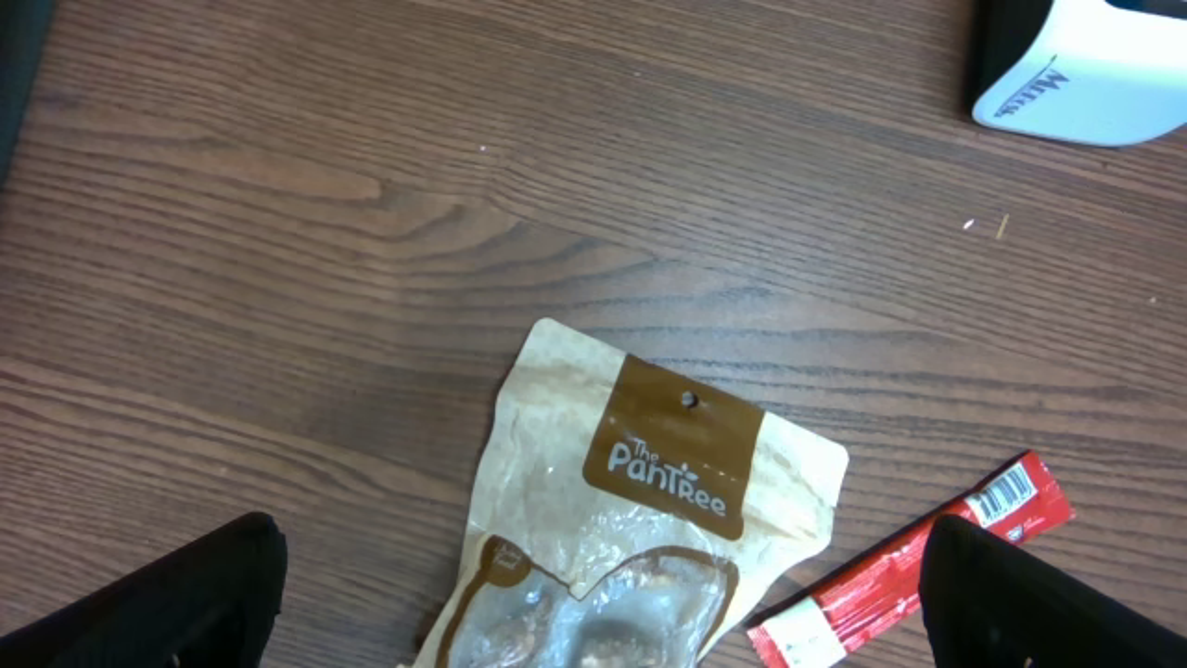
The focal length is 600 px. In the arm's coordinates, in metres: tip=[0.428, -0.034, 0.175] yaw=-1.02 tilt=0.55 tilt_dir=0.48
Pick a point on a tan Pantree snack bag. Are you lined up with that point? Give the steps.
Tan Pantree snack bag: at (653, 501)
Spot straight below the gripper: (576, 450)
Gap right in the image ≈ 0.032 m
Gap up in the image ≈ -0.019 m
Image right, in the arm's axes = (cos(yaw), sin(yaw)) = (cos(-1.02), sin(-1.02)) = (0.523, -0.852)
Image up, in the arm's axes = (-sin(yaw), cos(yaw)) = (0.852, 0.523)
Move = gap right × image right + gap up × image up = 0.032 × (0.523, -0.852) + (-0.019) × (0.852, 0.523) = (0.001, -0.037) m
New position = tip + move = (0.428, -0.034) + (0.001, -0.037) = (0.429, -0.071) m
Distance to move = √(0.001² + (-0.037)²) = 0.037 m
Lined up (within 0.02 m)? 0.037 ≥ 0.02, so no
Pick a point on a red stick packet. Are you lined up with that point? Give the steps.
Red stick packet: at (855, 603)
Spot straight below the gripper: (576, 450)
Gap right in the image ≈ 0.126 m
Gap up in the image ≈ -0.068 m
Image right, in the arm's axes = (cos(yaw), sin(yaw)) = (cos(-1.02), sin(-1.02)) = (0.523, -0.852)
Image up, in the arm's axes = (-sin(yaw), cos(yaw)) = (0.852, 0.523)
Move = gap right × image right + gap up × image up = 0.126 × (0.523, -0.852) + (-0.068) × (0.852, 0.523) = (0.008, -0.143) m
New position = tip + move = (0.428, -0.034) + (0.008, -0.143) = (0.436, -0.177) m
Distance to move = √(0.008² + (-0.143)²) = 0.143 m
Lined up (within 0.02 m)? 0.143 ≥ 0.02, so no
